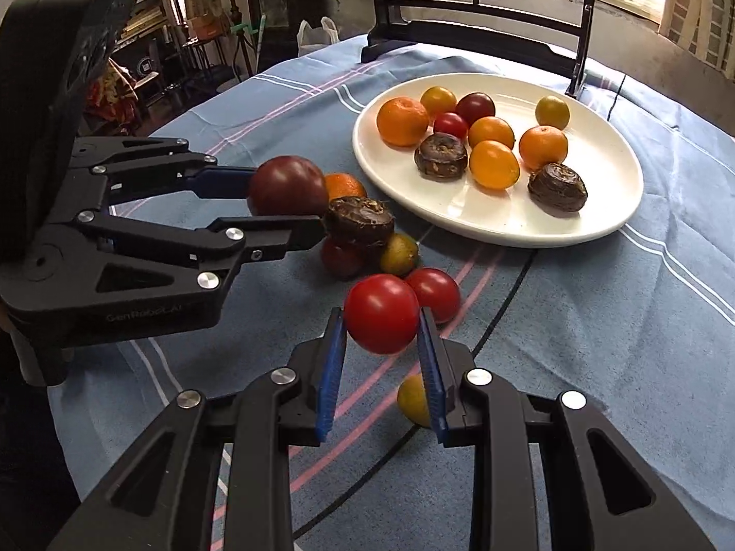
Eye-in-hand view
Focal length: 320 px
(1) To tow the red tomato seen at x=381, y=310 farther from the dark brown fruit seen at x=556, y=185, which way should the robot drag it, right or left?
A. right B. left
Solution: B. left
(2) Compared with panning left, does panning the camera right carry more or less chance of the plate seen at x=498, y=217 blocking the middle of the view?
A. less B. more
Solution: B. more
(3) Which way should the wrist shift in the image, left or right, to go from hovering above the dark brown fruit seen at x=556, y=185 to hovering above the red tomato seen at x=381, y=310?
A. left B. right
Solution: A. left
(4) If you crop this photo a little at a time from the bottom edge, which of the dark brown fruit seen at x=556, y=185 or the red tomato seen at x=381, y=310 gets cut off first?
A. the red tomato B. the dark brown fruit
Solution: A. the red tomato
